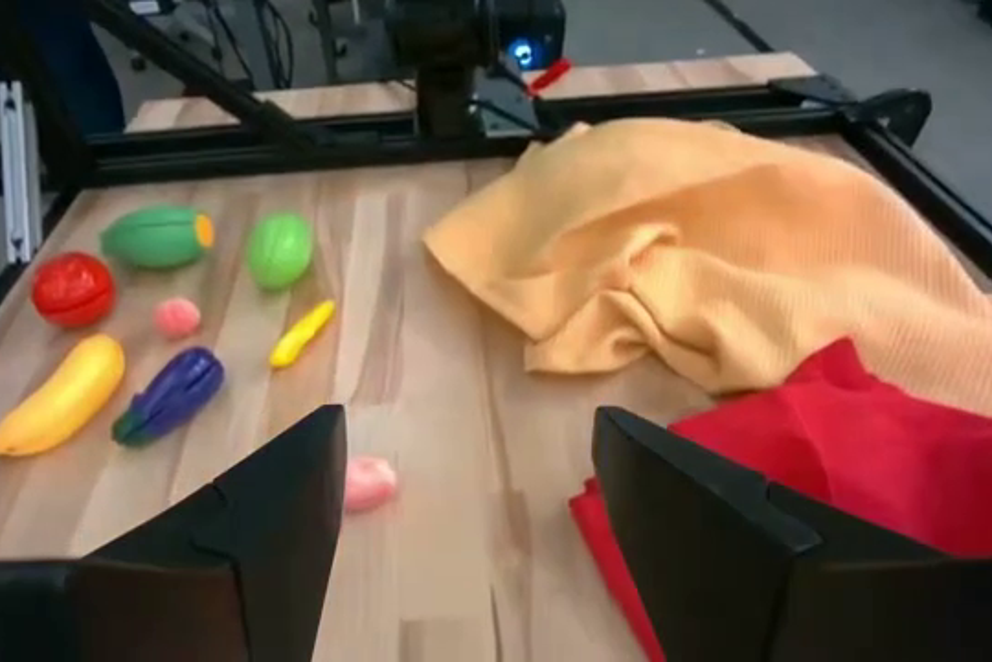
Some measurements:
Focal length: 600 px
[request] To reach the red tomato @ (x=74, y=293), which vertical direction in the picture must the banana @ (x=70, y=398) travel?
[reply] up
[request] To place the purple eggplant at the horizontal centre of the image, should we move it left or right?
[reply] right
[request] Relative to the purple eggplant @ (x=184, y=385), how far left/right, up/down and forward/back is the red tomato @ (x=74, y=293), using the camera's directions?
[reply] left by 9.9 cm; up by 5.8 cm; forward by 5.5 cm
[request] For horizontal centring in the photo, must the banana travel left or right?
[reply] right
[request] Does the purple eggplant measure more than 2 cm in width? True or false?
[reply] true
[request] Is the width of the banana too great for fingers that open to 1.5 cm? True or false?
[reply] true
